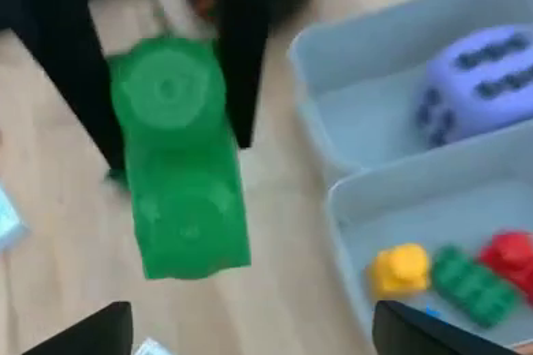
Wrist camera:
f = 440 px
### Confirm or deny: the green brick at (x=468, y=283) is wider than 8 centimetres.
nope

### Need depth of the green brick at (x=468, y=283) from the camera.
approx. 32.4 centimetres

